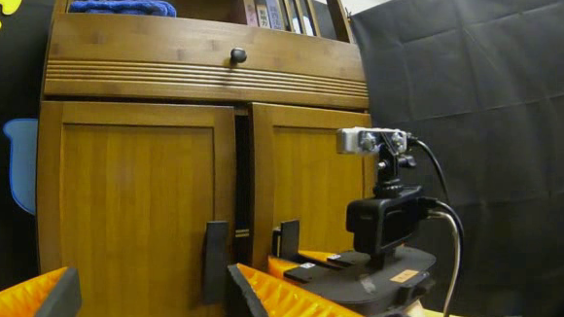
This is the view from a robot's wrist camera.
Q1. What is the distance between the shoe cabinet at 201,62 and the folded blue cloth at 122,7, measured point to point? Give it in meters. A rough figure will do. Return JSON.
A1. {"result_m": 0.19}

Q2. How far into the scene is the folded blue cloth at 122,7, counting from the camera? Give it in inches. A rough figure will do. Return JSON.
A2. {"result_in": 16}

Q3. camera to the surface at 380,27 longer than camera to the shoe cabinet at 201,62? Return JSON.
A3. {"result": true}

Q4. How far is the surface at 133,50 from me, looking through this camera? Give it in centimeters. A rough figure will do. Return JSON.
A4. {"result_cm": 38}

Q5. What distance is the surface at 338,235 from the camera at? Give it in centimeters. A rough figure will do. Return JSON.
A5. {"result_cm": 54}

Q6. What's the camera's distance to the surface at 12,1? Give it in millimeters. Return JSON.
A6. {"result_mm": 554}

